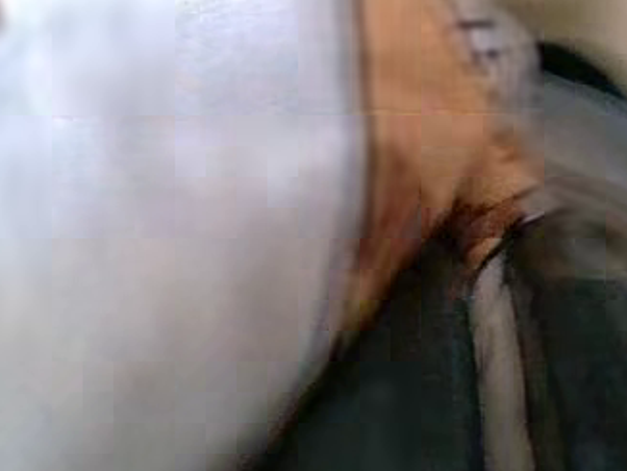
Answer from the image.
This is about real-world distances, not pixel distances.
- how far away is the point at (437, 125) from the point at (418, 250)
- Straight line: 0.5 in.
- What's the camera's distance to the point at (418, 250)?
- 2.9 in.
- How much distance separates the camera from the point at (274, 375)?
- Maybe 2.6 in.
